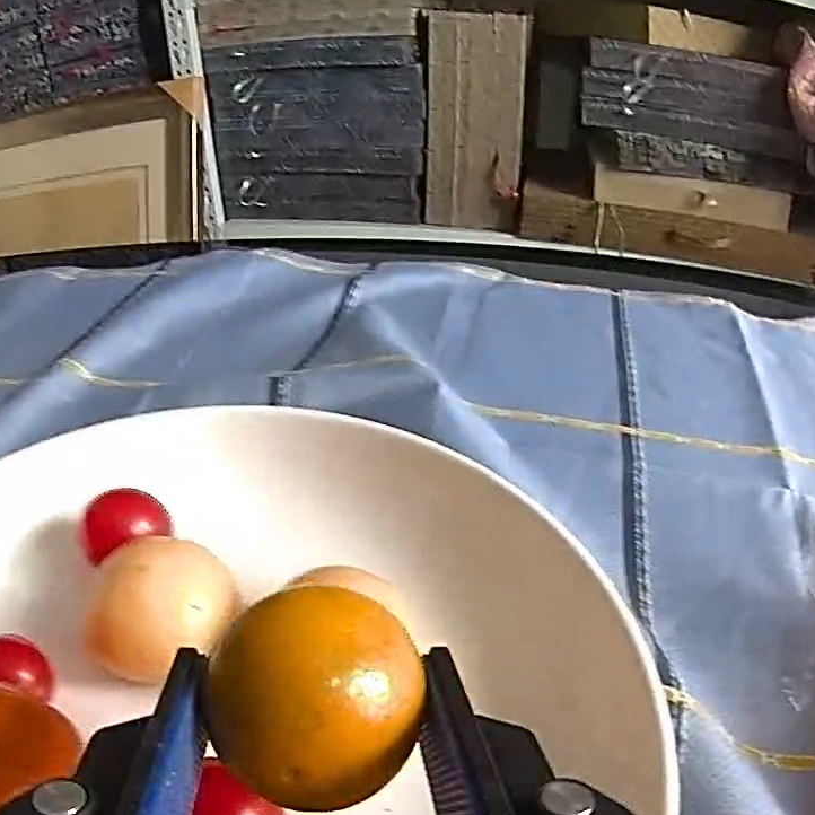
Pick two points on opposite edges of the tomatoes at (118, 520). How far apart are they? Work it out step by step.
Physical span ≈ 2.8 cm
Opposite edges: (82, 536), (160, 504)
Apparent span = √((160 - 82)² + (536 - 504)²) = 84 px
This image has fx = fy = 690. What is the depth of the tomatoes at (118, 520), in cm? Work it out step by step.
Distance from the camera = focal length · physical span / apparent span = 690 · 2.8 / 84 = 23.0 cm
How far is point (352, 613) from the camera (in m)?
0.107
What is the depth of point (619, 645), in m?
0.158
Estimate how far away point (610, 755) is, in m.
0.141
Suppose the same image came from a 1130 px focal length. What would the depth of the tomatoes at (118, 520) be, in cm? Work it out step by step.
Distance from the camera = focal length · physical span / apparent span = 1130 · 2.8 / 84 = 37.7 cm
